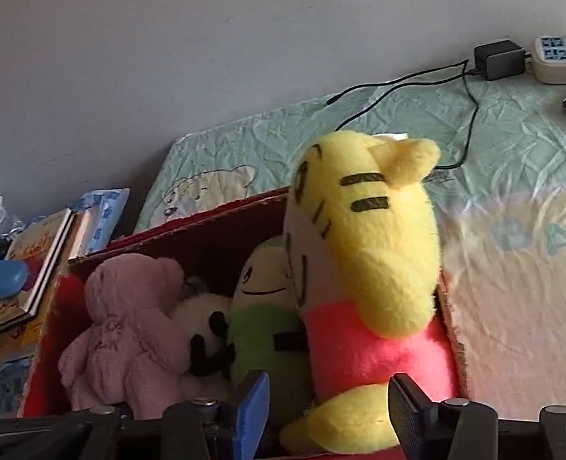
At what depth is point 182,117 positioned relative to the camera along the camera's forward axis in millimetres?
718

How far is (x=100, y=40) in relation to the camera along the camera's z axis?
62.6 cm

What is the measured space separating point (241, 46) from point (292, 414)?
1.740 ft

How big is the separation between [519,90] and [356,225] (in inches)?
18.37

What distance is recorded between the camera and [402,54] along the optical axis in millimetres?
618

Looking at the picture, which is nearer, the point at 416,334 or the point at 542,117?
the point at 416,334

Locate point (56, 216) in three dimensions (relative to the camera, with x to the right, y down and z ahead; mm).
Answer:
(-364, -28, 684)

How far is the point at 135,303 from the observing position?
11.13 inches

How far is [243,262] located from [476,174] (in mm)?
261

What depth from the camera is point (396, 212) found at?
0.20 m

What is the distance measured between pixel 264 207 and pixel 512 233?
8.89 inches

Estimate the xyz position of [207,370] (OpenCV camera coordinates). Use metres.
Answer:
(-0.046, 0.083, 0.269)

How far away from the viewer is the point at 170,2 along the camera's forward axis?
58.7 cm

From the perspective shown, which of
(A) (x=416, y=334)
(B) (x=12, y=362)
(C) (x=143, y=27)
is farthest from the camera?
(C) (x=143, y=27)

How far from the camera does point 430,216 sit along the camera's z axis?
0.22 m

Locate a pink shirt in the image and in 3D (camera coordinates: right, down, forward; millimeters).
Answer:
[353, 351], at (31, 54, 200)

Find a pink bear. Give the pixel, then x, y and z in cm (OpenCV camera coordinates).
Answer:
(125, 337), at (-9.8, 6.4, 27.0)

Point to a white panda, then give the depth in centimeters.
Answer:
[205,331], 28.9 centimeters

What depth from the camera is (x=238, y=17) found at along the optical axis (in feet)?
1.97

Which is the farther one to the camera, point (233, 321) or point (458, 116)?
point (458, 116)
